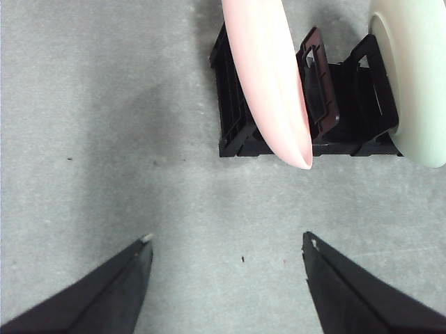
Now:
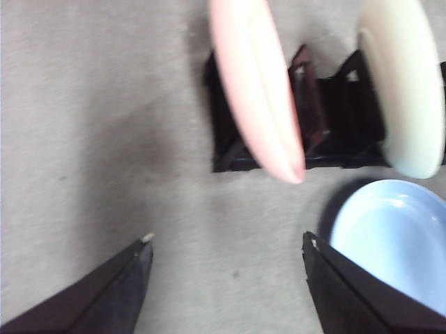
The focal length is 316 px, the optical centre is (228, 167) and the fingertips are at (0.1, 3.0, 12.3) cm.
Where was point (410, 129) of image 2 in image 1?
[424, 116]
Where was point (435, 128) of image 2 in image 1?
out of view
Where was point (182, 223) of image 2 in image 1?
[188, 206]
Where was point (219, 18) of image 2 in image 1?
[230, 2]
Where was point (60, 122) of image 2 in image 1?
[66, 102]
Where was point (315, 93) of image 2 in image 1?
[325, 78]
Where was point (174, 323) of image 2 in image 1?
[180, 305]
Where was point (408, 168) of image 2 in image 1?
[421, 156]
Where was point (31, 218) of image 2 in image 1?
[37, 199]
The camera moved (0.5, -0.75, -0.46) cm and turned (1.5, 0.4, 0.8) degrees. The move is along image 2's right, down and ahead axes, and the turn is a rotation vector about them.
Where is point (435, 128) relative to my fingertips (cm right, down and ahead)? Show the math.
In image 1: out of view, so can't triangulate
Depth ~ 25.0 cm
Right of the camera = (x - centre x) * depth / focal length = (435 - 228) * 25.0 / 316 = 16.4 cm
Down from the camera = (y - centre y) * depth / focal length = (128 - 167) * 25.0 / 316 = -3.1 cm
Offset = (right, down, depth) - fingertips = (16.4, -3.1, 25.0) - (0.1, 3.0, 12.3) = (16.3, -6.1, 12.7) cm
If I closed now, would that point be between the fingertips? no
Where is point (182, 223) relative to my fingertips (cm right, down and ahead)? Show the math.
In image 1: (188, 206)
Lens distortion: small
With the camera's turn undone = (188, 206) rotated by (-1.5, -0.4, -0.8) degrees = (186, 215)
Shift in y = 215 - 223 = -8 px, too small to triangulate
Depth ~ 30.3 cm
Right of the camera = (x - centre x) * depth / focal length = (182 - 228) * 30.3 / 316 = -4.4 cm
Down from the camera = (y - centre y) * depth / focal length = (223 - 167) * 30.3 / 316 = 5.4 cm
Offset = (right, down, depth) - fingertips = (-4.4, 5.4, 30.3) - (0.1, 3.0, 12.3) = (-4.5, 2.4, 18.0) cm
If I closed now, would that point be between the fingertips? no
